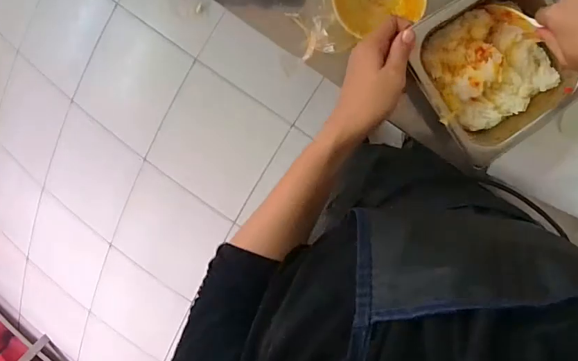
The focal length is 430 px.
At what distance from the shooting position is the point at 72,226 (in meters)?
1.667

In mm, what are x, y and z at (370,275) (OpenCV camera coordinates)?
(44, 53, 232)

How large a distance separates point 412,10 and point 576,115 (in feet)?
0.817

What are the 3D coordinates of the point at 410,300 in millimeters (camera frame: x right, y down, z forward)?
(60, 63, 208)

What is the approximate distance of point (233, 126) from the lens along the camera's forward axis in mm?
1407

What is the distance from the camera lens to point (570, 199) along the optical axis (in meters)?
0.462

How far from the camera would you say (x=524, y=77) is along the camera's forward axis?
1.336 ft

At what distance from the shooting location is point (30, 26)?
1.824 meters

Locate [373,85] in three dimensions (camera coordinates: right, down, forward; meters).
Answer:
(0.072, -0.083, 0.363)

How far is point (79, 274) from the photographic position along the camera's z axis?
1.720 meters

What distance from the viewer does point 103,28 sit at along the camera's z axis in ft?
4.684

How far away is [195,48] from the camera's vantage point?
1379 mm

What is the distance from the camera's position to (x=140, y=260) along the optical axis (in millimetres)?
1617
